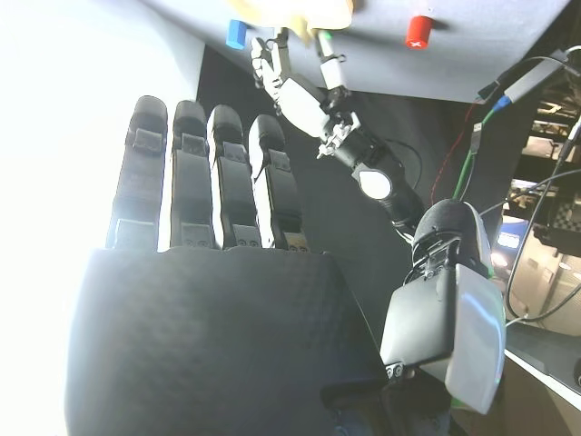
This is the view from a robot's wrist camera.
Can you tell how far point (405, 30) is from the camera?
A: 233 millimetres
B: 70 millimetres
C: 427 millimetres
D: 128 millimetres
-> C: 427 millimetres
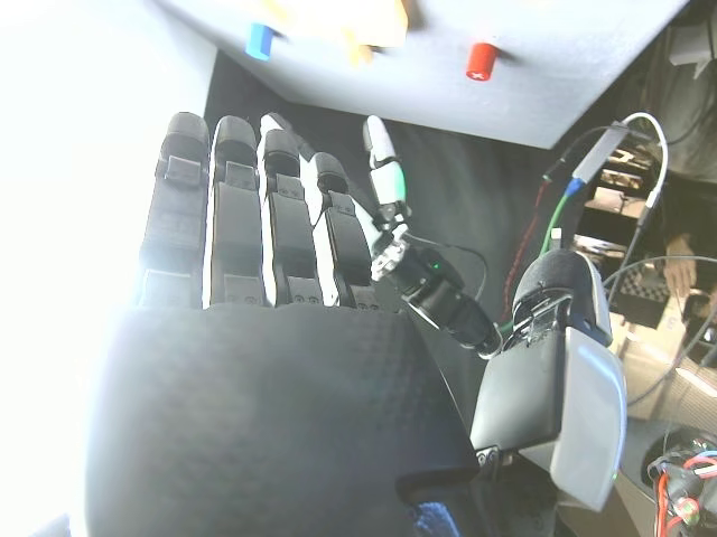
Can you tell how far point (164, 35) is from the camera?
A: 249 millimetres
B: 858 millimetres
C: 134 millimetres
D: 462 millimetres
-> D: 462 millimetres
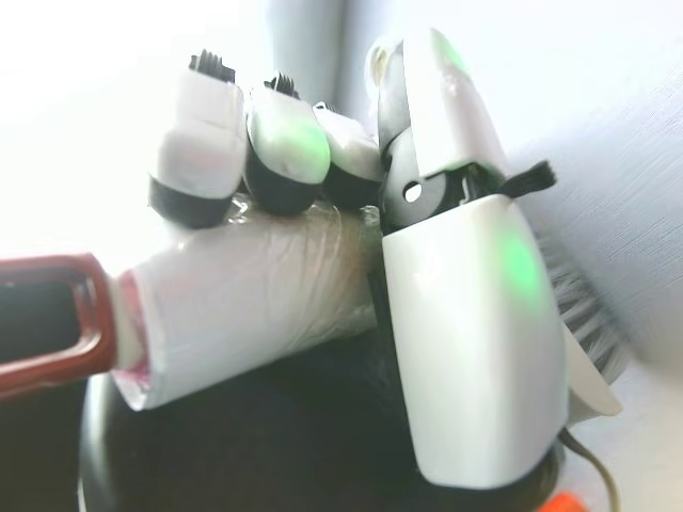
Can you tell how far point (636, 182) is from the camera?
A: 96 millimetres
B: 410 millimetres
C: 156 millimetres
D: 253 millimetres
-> C: 156 millimetres
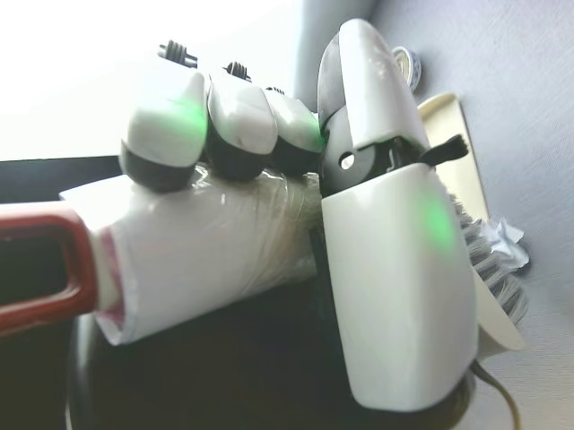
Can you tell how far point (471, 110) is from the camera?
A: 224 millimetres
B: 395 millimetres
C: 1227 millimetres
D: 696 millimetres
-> A: 224 millimetres
